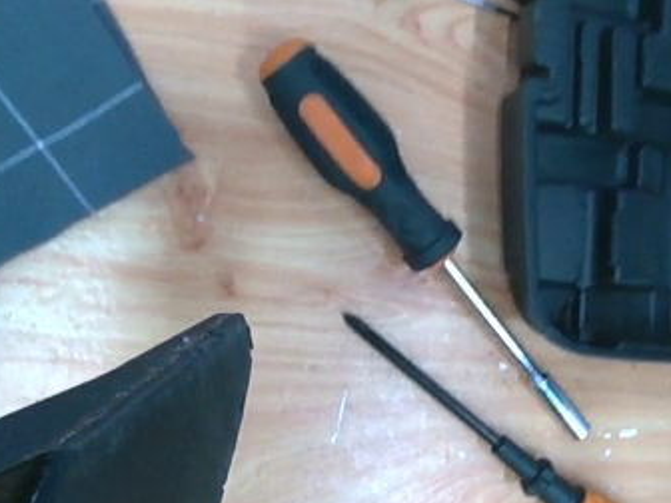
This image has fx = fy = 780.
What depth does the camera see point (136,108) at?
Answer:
27.8 cm
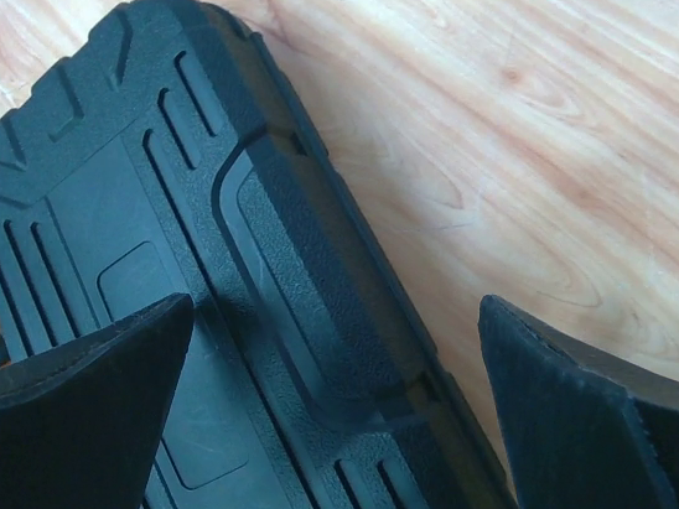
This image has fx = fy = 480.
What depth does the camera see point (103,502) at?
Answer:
10.1 cm
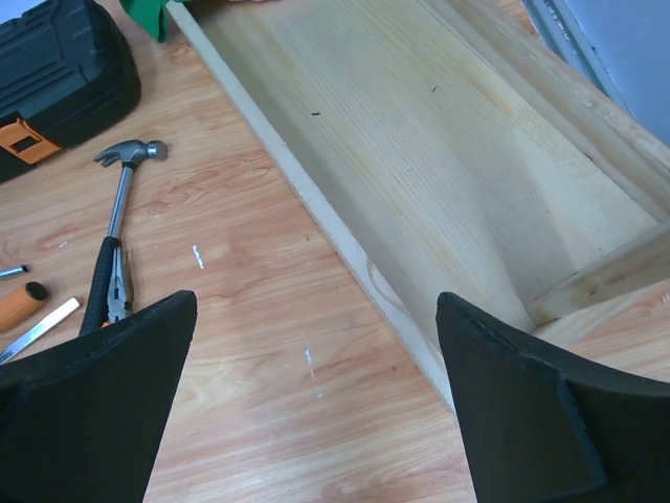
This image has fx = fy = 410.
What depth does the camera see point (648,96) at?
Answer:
36.9 cm
